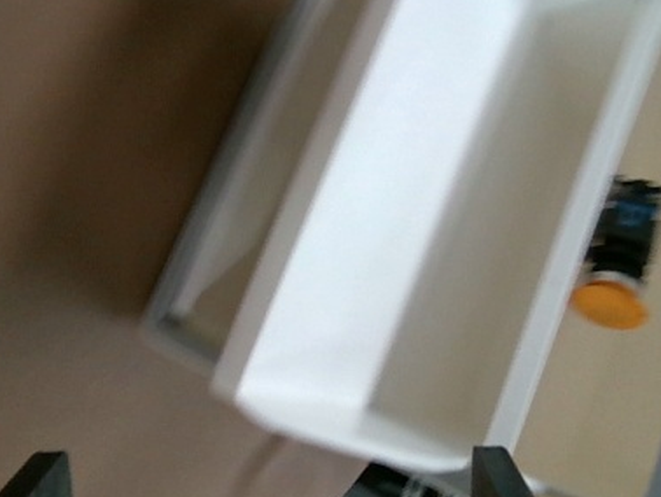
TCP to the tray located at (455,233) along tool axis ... 7.7 in
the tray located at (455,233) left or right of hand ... right
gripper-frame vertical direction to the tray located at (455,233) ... up
